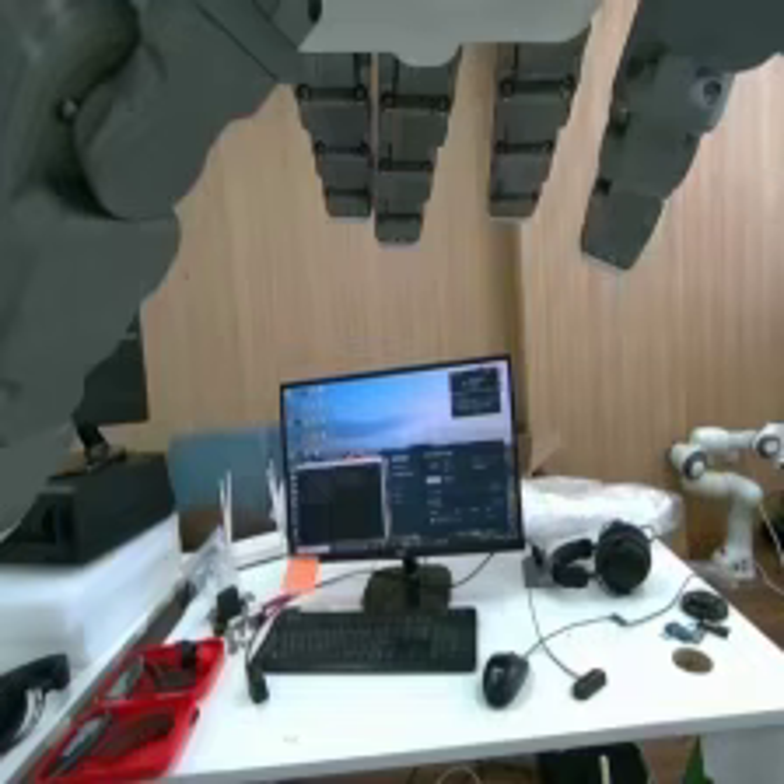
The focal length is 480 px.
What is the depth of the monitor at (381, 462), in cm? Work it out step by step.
Real span ≈ 52.1 cm
Edges: (287, 469), (514, 454)
Span in the image = sqrt((514 - 287)^2 + (469 - 454)^2) = 227 px
Depth = focal length * real span / span in the image = 480 * 52.1 / 227 = 110.2 cm
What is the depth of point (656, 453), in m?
2.570
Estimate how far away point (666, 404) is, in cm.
255.9
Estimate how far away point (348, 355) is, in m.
2.699
